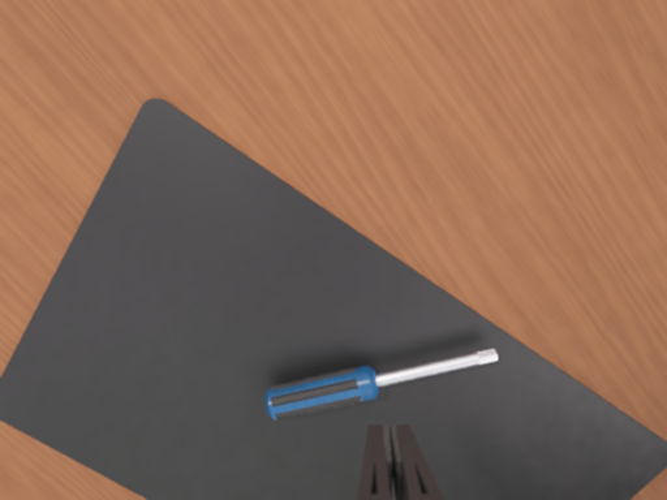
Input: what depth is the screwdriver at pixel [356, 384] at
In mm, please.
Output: Maybe 223 mm.
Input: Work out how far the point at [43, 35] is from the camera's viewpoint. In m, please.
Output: Depth: 0.200 m.
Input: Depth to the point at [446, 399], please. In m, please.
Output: 0.245 m, roughly.
